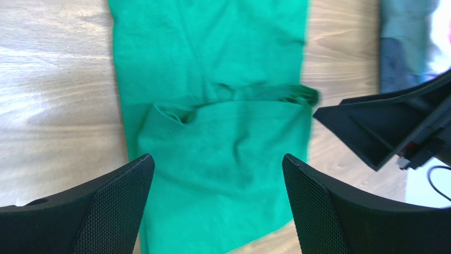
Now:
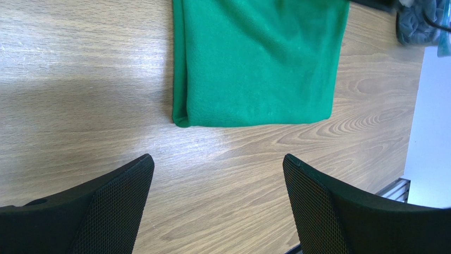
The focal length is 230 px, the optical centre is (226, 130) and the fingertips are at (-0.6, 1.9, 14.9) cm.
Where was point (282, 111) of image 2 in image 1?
[246, 238]
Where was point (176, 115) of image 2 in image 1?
out of view
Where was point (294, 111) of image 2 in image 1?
[259, 232]
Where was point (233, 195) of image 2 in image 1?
out of view
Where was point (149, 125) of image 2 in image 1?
out of view
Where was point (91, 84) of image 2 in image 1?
out of view
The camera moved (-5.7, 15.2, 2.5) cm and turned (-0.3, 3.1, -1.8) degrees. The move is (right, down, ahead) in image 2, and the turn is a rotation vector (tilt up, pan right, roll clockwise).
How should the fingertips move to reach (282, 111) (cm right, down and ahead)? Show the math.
In image 1: (246, 238)
Lens distortion: small
Corrected for the turn = (246, 238) rotated by (0.3, -3.1, 1.8) degrees = (230, 237)
Disparity in y = 237 − 111 = 126 px
Pixels from centre = 237 − 130 = 107 px
Depth = (focal length × move down − pixels from centre × move ahead) ÷ disparity = (230 × 15.2 − 107 × 2.5) ÷ 126 = (3496 − 267.5) ÷ 126 = 3228.5 ÷ 126 = 25.6 cm
Right of the camera = (x − centre x) × depth ÷ focal length = (282 − 226) × 25.6 ÷ 230 = 6.2 cm
Down from the camera = (y − centre y) × depth ÷ focal length = (111 − 130) × 25.6 ÷ 230 = -2.1 cm
From the fingertips = (right, down, depth) − fingertips = (6.2, -2.1, 25.6) − (-0.6, 1.9, 14.9) = (6.8, -4.0, 10.7) cm
Would closing now pinch that exact spot? no
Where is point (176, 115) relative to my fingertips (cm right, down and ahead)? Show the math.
In image 1: out of view, so can't triangulate
Depth ≈ 20.2 cm
Right of the camera = (x − centre x) × depth ÷ focal length = (176 − 226) × 20.2 ÷ 230 = -4.4 cm
Down from the camera = (y − centre y) × depth ÷ focal length = (115 − 130) × 20.2 ÷ 230 = -1.3 cm
From the fingertips = (right, down, depth) − fingertips = (-4.4, -1.3, 20.2) − (-0.6, 1.9, 14.9) = (-3.8, -3.2, 5.3) cm
Would closing now pinch that exact spot? no
